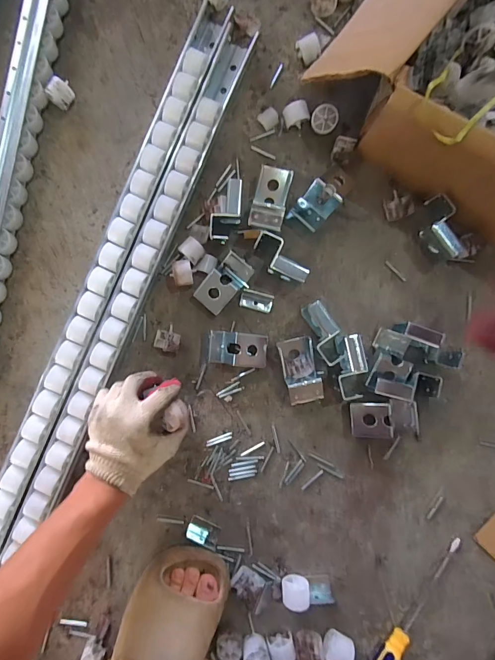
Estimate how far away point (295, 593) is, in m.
0.467
